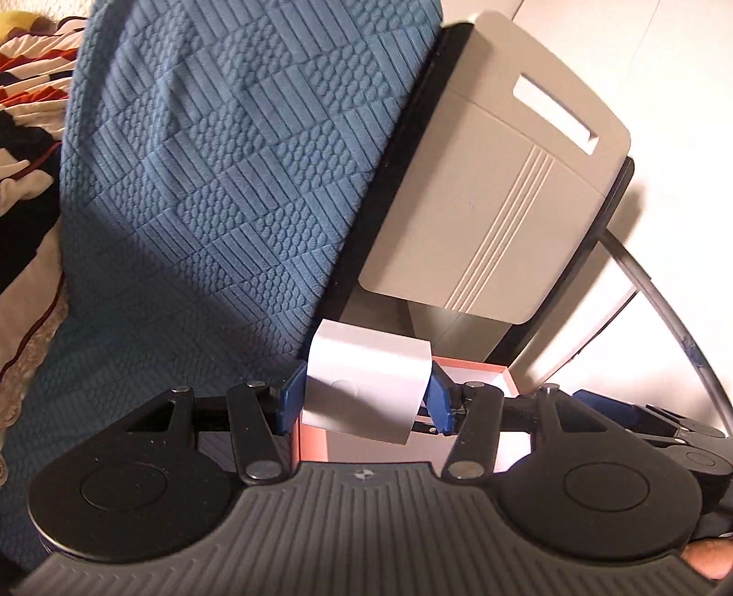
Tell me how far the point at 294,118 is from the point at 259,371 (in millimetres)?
330

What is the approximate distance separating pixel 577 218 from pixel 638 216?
221 mm

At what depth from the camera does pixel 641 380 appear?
396mm

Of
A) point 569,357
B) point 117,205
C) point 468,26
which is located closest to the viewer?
point 468,26

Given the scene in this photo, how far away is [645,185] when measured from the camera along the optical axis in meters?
0.461

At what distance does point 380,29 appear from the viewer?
0.239m

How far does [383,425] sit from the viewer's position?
12.9cm

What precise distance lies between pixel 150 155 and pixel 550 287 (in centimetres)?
54.4

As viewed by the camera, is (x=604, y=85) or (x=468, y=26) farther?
(x=604, y=85)

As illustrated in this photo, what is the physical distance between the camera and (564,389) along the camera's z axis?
540 millimetres

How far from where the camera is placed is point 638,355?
41.2 centimetres

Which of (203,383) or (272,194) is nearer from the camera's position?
(272,194)

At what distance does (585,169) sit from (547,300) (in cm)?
21.0

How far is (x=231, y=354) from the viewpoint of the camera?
44.6 cm

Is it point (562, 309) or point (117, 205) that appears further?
point (562, 309)

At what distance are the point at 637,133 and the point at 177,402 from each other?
2.590 feet

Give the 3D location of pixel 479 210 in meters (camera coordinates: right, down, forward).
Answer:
(0.125, -0.087, 0.366)

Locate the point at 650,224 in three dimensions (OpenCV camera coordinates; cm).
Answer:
(49.6, -11.2, 44.7)

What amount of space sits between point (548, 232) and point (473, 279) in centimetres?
12.2

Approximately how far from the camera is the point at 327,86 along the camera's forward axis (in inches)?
10.61

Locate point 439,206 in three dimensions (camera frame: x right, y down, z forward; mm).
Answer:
(75, -87, 353)

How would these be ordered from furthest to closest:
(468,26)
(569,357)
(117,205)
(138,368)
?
(569,357)
(138,368)
(117,205)
(468,26)

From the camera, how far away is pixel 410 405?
0.408ft
